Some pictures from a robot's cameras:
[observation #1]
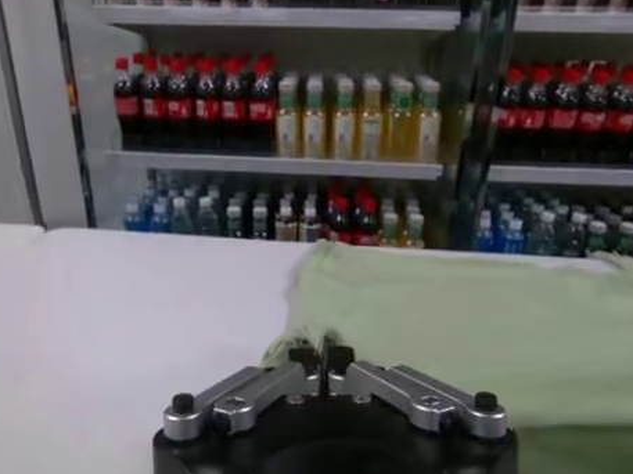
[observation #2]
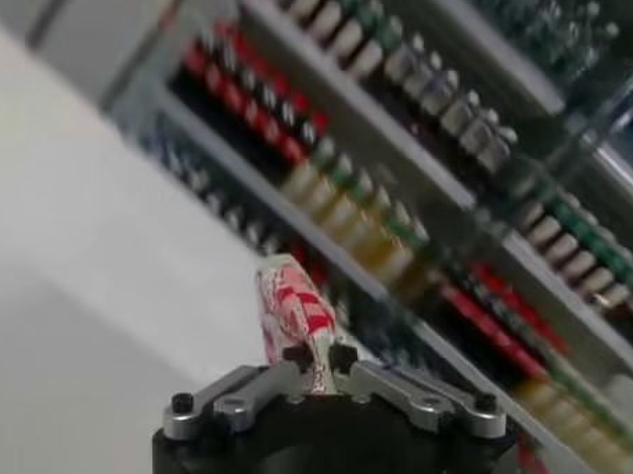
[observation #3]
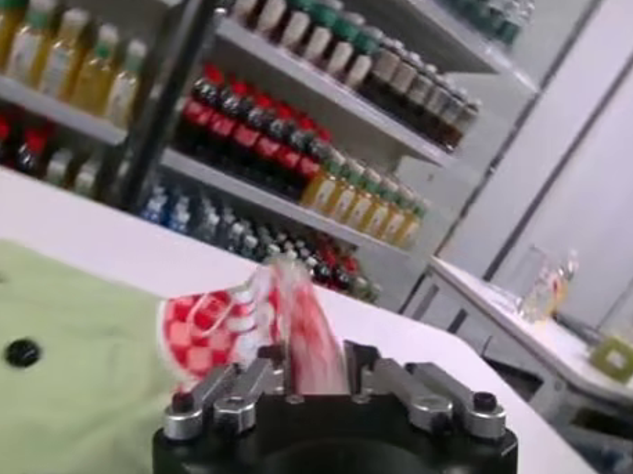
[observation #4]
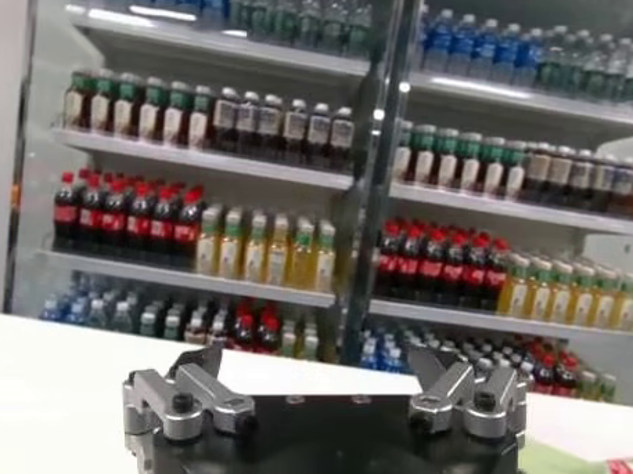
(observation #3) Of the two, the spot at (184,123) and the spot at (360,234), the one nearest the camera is the spot at (184,123).
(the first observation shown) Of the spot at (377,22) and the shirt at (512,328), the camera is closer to the shirt at (512,328).
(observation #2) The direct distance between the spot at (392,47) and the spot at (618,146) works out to 703 millimetres.
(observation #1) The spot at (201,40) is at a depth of 1379 millimetres.
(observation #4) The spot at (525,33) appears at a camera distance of 1483 millimetres.
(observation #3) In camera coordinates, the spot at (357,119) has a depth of 1667 millimetres.
